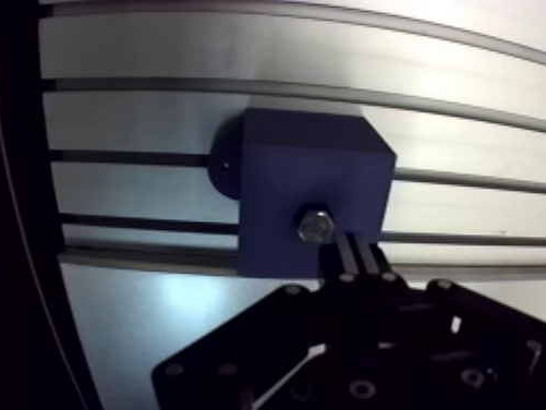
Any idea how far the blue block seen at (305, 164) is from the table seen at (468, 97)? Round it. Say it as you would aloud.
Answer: Fourteen centimetres
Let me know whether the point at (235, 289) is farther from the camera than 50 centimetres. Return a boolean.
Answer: False
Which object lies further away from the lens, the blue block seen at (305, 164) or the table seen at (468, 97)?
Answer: The table
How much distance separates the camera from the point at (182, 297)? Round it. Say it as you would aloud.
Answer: Thirty centimetres
